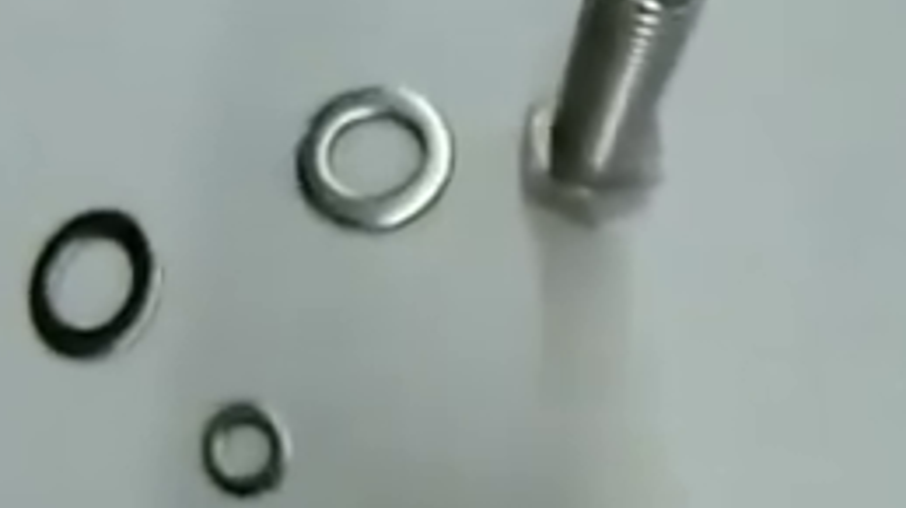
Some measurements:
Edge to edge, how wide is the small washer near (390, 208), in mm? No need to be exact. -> Just about 36 mm.
